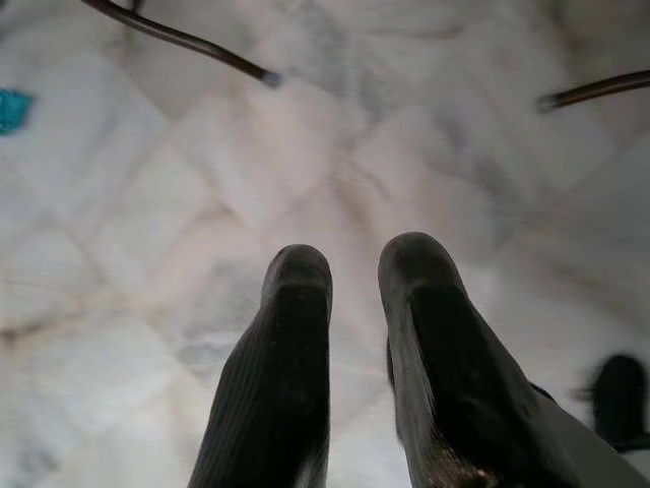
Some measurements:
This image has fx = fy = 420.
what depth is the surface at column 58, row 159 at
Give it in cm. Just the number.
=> 84.9
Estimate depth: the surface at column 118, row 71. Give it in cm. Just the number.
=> 83.7
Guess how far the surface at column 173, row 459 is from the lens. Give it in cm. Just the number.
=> 76.2
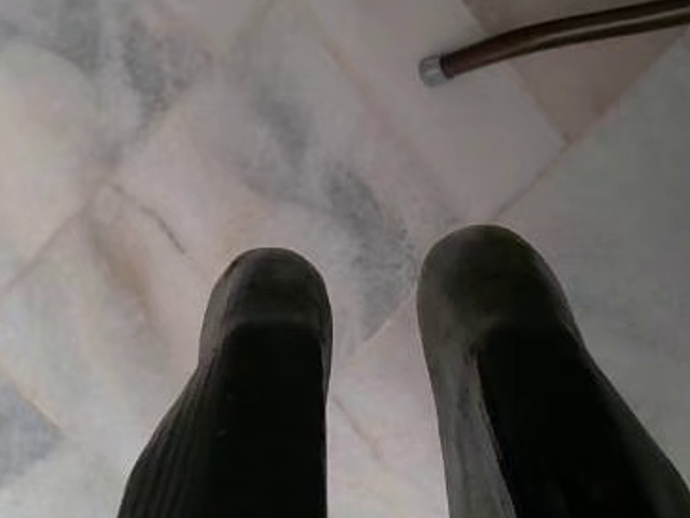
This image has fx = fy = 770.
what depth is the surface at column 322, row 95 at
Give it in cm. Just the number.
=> 73.3
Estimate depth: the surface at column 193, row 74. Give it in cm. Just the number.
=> 74.9
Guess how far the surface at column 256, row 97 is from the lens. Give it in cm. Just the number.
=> 74.0
